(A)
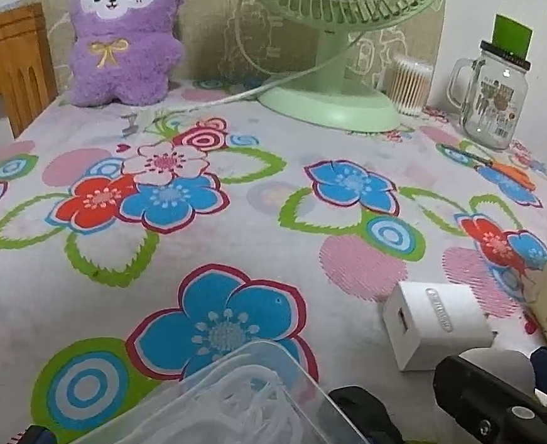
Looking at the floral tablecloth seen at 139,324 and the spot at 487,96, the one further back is the spot at 487,96.
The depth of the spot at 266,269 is 0.208 m.
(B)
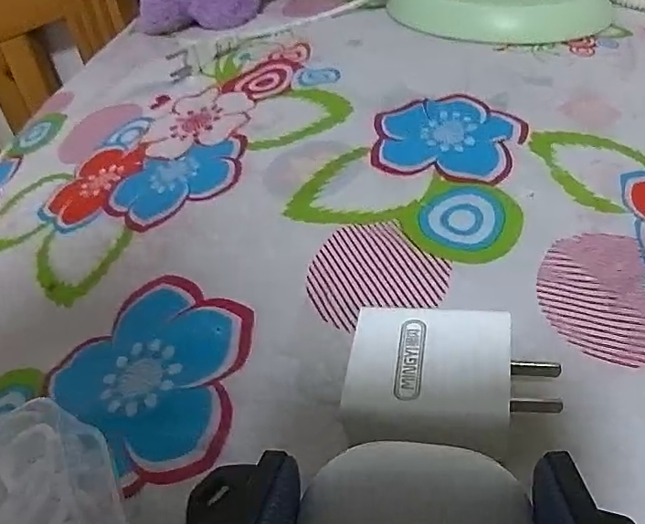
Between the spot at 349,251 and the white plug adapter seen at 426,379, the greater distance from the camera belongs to the spot at 349,251.
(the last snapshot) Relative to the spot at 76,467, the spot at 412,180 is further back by 0.110 m.
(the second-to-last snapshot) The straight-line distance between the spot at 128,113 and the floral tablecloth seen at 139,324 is 0.297 m.
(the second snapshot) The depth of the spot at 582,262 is 0.192 m.
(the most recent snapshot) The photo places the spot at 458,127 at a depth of 0.269 m.
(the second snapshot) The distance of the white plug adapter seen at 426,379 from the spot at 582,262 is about 0.089 m.
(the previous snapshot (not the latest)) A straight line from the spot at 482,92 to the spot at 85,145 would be 0.469 m long.
